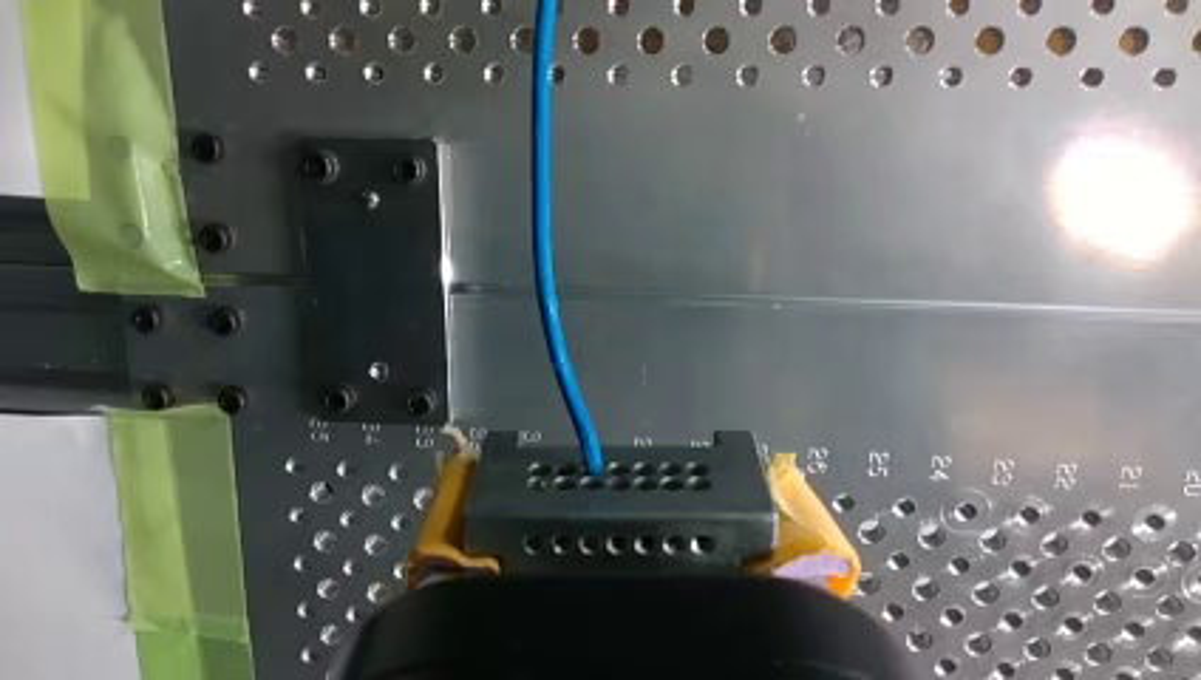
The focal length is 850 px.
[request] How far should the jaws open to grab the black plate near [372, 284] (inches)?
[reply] 1.9in.
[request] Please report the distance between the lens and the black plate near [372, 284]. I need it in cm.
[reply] 29.4cm.
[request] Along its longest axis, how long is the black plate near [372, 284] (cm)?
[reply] 9.7cm.
